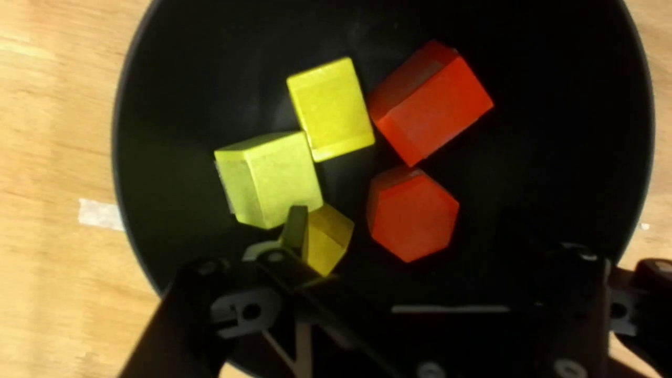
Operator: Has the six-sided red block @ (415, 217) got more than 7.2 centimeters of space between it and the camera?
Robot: yes
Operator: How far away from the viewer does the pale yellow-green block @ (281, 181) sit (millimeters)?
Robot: 161 millimeters
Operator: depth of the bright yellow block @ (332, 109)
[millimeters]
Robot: 161 millimeters
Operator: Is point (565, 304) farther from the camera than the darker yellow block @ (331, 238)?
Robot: no
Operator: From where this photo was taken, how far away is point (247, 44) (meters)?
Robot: 0.152 meters
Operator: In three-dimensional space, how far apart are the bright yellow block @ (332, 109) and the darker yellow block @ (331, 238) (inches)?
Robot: 2.2 inches
